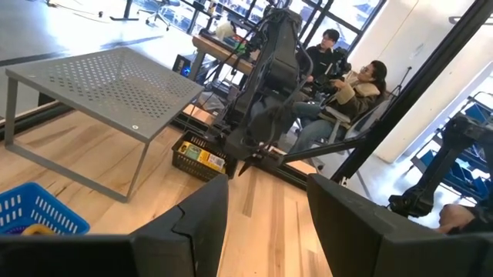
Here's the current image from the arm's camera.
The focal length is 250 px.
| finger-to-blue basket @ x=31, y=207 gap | 40.6 centimeters. |
